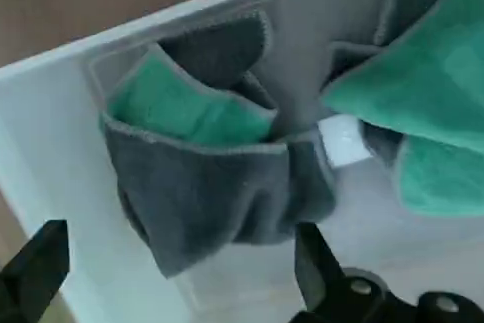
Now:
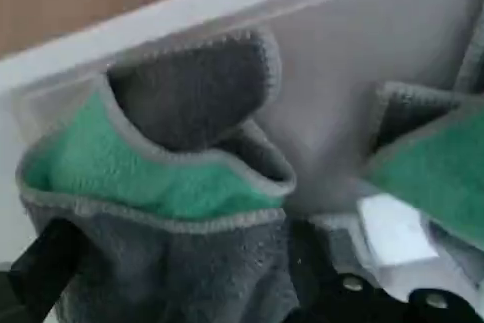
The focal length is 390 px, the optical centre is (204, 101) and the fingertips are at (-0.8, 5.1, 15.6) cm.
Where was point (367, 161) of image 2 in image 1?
[323, 91]
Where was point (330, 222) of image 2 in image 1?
[301, 138]
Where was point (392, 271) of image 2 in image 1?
[341, 171]
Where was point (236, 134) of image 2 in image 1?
[242, 80]
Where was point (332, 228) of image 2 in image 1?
[302, 142]
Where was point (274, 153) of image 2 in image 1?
[264, 94]
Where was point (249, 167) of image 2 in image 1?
[250, 101]
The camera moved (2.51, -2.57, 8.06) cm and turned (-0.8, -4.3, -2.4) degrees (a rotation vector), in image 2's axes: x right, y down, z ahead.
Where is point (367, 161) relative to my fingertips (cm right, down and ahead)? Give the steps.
Same point in image 1: (323, 91)
Lens distortion: small
With the camera's turn undone = (323, 91) rotated by (0.8, 4.3, 2.4) degrees = (356, 91)
Parallax in y = 91 - 161 = -70 px
Pixels from centre = 91 - 101 = -10 px
Depth = (focal length * move down - pixels from centre * move ahead) / parallax = (390 * (-2.57) - (-10) * 8.06) / (-70) = (-1002.3 - (-80.6)) / (-70) = -921.7 / (-70) = 13.2 cm
Right of the camera = (x - centre x) * depth / focal length = (367 - 204) * 13.2 / 390 = 5.5 cm
Down from the camera = (y - centre y) * depth / focal length = (161 - 101) * 13.2 / 390 = 2.0 cm
Offset = (right, down, depth) - fingertips = (5.5, 2.0, 13.2) - (-0.8, 5.1, 15.6) = (6.3, -3.1, -2.4) cm
Between the fingers? no
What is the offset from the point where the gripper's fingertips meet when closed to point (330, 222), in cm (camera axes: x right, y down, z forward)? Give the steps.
Same point in image 1: (301, 138)
Lens distortion: small
With the camera's turn undone = (301, 138) rotated by (0.8, 4.3, 2.4) degrees = (331, 138)
Parallax in y = 138 - 222 = -84 px
Pixels from centre = 138 - 101 = 37 px
Depth = (focal length * move down - pixels from centre * move ahead) / parallax = (390 * (-2.57) - 37 * 8.06) / (-84) = (-1002.3 - 298.22) / (-84) = -1300.52 / (-84) = 15.5 cm
Right of the camera = (x - centre x) * depth / focal length = (330 - 204) * 15.5 / 390 = 5.0 cm
Down from the camera = (y - centre y) * depth / focal length = (222 - 101) * 15.5 / 390 = 4.8 cm
Offset = (right, down, depth) - fingertips = (5.0, 4.8, 15.5) - (-0.8, 5.1, 15.6) = (5.8, -0.3, -0.1) cm
Between the fingers? no
